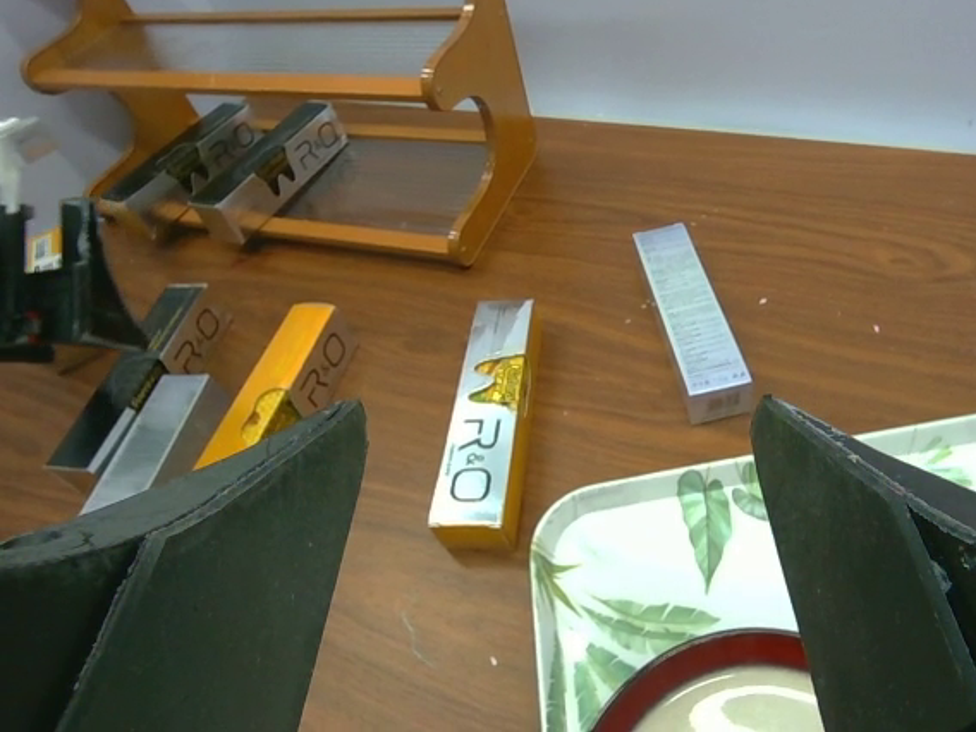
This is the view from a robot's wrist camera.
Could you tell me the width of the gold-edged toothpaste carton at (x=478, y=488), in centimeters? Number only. 5
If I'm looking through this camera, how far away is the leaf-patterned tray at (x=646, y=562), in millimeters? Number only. 413
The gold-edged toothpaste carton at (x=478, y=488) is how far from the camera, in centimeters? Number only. 43
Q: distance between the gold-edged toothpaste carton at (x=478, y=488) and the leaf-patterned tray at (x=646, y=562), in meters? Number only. 0.11
